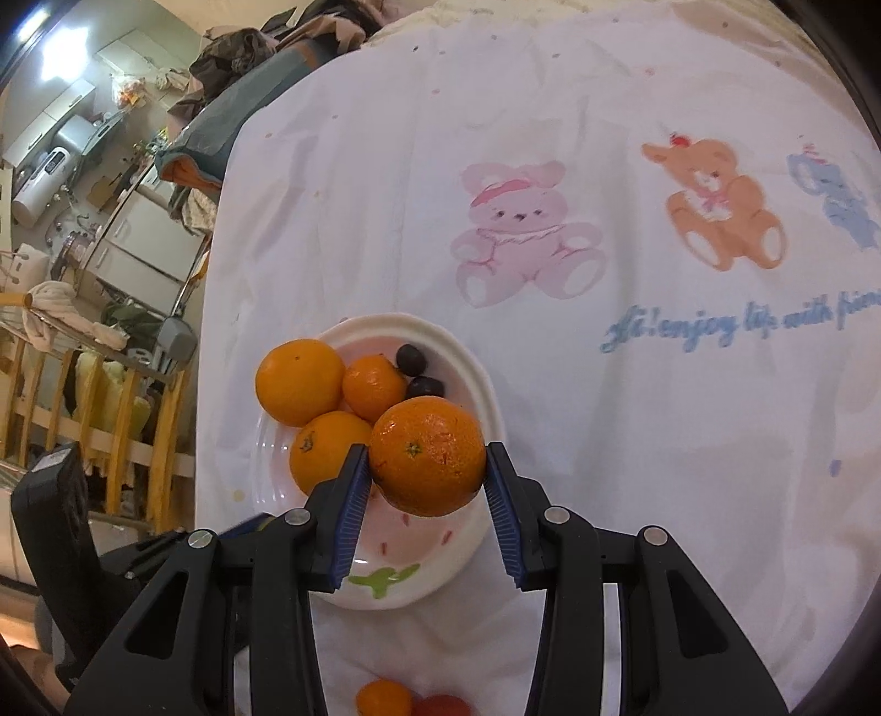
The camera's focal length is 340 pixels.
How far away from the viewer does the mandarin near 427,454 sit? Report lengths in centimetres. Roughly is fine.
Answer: 10 centimetres.
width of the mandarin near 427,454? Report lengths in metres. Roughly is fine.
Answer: 0.04 metres.
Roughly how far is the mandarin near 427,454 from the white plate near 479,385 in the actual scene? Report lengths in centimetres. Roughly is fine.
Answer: 9 centimetres.
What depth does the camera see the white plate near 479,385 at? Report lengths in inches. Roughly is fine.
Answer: 7 inches.
